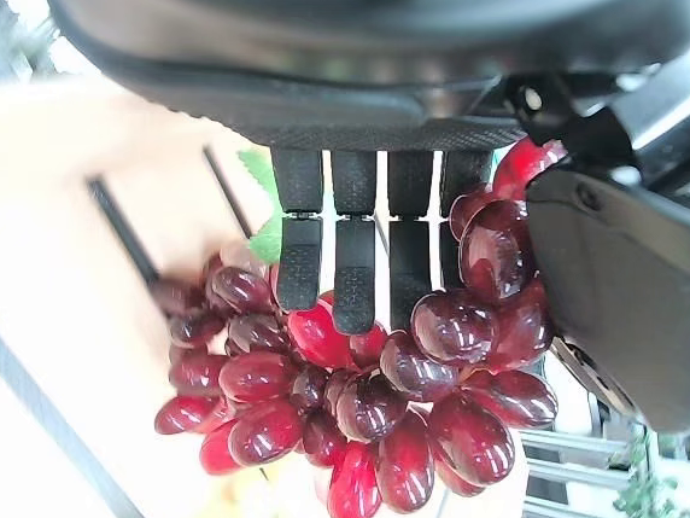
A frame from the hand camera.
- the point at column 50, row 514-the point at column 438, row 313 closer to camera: point at column 438, row 313
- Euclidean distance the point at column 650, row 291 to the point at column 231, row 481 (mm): 245
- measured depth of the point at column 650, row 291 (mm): 55
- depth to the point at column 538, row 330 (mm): 79
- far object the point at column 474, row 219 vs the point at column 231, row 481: point at column 231, row 481
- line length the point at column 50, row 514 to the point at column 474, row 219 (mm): 231
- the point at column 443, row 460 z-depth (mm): 107
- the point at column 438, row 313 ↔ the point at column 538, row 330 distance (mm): 23
